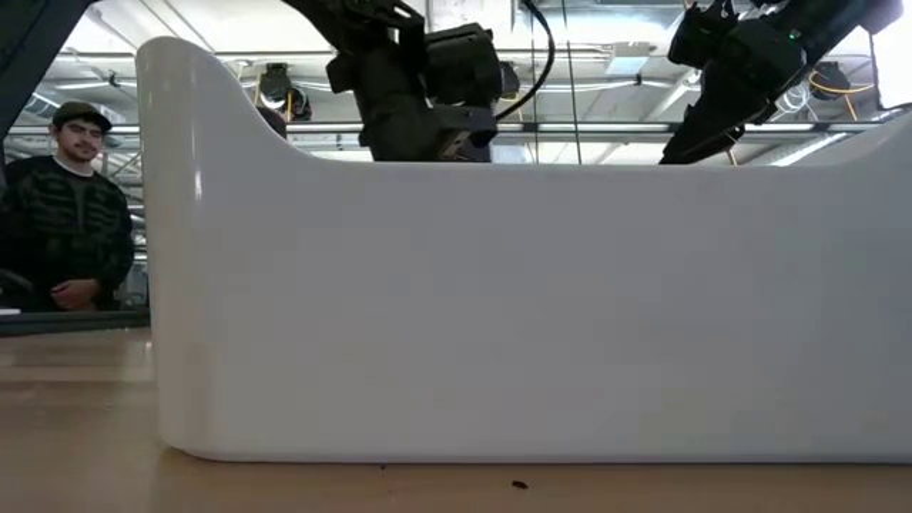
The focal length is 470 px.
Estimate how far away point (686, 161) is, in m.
0.455
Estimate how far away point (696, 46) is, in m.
0.426
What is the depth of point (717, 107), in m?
0.391
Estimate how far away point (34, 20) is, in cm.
38.5
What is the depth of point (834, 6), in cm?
38.0
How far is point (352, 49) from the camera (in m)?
0.438
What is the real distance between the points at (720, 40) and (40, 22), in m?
0.553
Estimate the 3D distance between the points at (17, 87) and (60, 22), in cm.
6.8
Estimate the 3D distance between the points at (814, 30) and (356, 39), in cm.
38.7
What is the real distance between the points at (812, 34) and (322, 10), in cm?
41.5
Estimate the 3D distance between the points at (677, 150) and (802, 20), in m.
0.142
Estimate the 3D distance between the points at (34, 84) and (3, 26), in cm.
4.7
